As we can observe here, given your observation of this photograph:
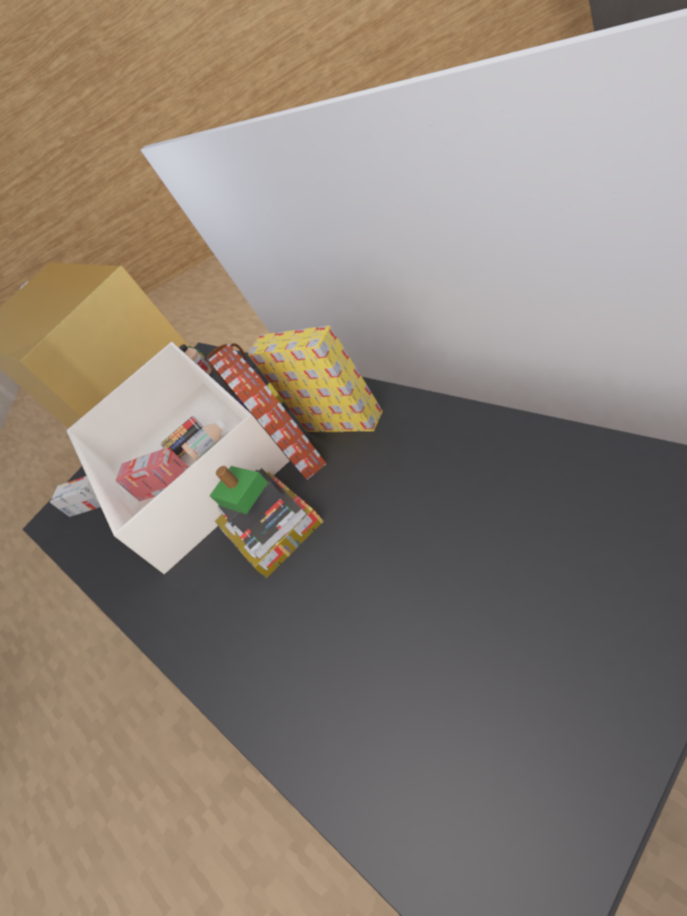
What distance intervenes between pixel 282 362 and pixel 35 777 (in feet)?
6.45

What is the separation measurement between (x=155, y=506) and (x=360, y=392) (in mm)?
525

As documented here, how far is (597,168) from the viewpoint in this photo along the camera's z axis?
102.5 cm

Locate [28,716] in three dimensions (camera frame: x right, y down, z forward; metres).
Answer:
(-1.289, 1.059, 2.502)

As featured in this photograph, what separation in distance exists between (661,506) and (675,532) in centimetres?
5.3

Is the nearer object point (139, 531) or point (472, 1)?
point (139, 531)

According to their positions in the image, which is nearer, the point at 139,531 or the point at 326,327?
the point at 326,327

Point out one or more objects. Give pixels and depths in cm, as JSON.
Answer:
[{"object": "cylinder", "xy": [226, 477], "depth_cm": 124.6}]

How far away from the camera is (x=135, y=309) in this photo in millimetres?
2698

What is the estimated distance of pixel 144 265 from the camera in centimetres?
480.6

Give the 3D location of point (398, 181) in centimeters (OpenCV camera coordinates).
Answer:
(11.9, -59.9, 132.3)

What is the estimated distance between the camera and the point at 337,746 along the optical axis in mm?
984

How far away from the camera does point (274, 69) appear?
4.04 m

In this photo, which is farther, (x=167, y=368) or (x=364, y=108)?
(x=167, y=368)

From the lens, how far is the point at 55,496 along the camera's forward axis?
1764 millimetres

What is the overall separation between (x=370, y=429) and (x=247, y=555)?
0.40m

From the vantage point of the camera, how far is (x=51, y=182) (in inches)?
170.07

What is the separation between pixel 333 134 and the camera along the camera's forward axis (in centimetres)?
133.2
